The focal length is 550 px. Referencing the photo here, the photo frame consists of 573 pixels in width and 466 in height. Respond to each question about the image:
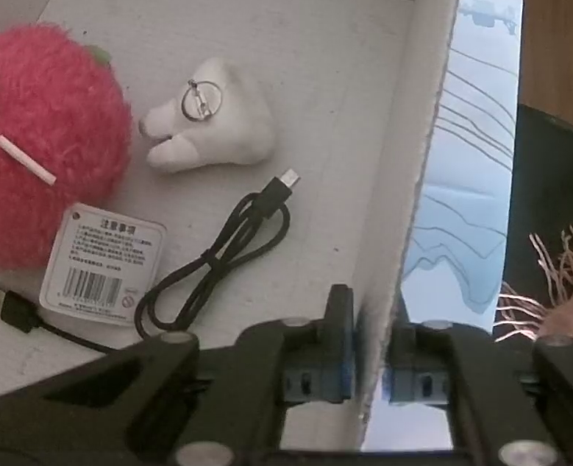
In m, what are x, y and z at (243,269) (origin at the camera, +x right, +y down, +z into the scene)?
(-0.017, 0.015, 0.222)

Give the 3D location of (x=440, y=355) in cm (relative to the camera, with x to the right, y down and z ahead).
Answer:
(2.7, 2.3, 9.5)

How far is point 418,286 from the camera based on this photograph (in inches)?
8.44

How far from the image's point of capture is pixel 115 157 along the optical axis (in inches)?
7.75

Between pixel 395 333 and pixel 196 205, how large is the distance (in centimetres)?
14.6

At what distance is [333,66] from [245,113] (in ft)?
0.185

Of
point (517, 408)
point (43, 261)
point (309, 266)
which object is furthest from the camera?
point (309, 266)

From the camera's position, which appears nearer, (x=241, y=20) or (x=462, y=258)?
(x=462, y=258)

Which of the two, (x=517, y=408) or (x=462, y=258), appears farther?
(x=462, y=258)

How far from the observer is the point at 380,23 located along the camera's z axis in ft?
0.839

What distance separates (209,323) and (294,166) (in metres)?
0.076

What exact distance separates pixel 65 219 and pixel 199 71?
0.277ft

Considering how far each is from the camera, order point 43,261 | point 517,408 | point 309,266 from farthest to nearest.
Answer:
point 309,266
point 43,261
point 517,408

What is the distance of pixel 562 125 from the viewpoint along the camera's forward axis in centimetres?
56.9

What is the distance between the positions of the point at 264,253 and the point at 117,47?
129mm

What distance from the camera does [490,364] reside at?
7.9cm

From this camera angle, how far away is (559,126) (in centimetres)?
56.9

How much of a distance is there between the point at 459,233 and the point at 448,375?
0.472 feet

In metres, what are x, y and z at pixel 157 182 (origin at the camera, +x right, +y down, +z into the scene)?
(-0.057, -0.021, 0.234)

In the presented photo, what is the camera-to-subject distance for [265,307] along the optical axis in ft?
0.716

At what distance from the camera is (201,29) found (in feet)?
0.842

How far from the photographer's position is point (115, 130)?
195 mm
